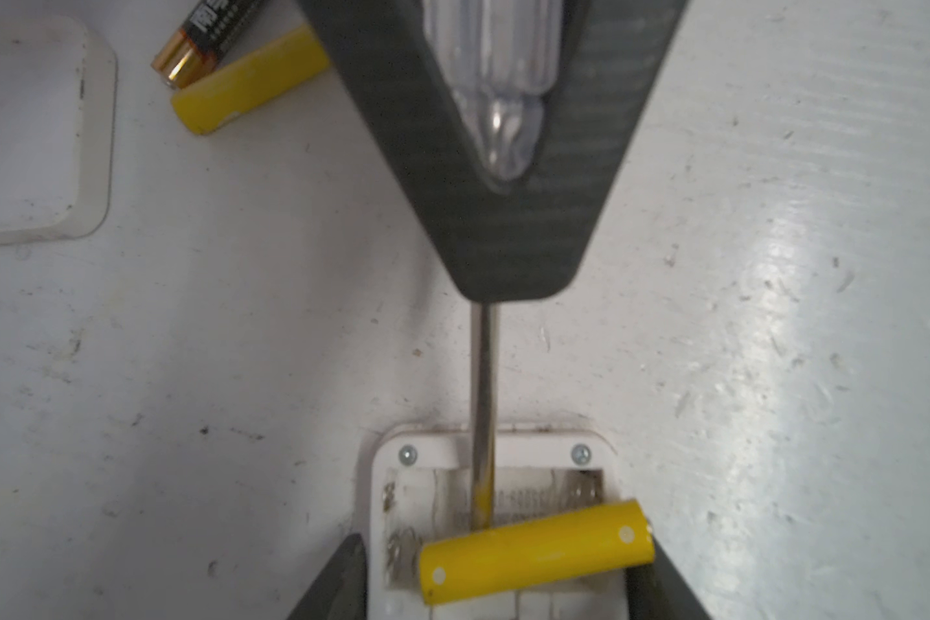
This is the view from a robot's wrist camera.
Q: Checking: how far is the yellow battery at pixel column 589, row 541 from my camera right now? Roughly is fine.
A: Roughly 8 centimeters
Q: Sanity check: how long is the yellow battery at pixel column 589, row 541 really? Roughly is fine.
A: Roughly 4 centimeters
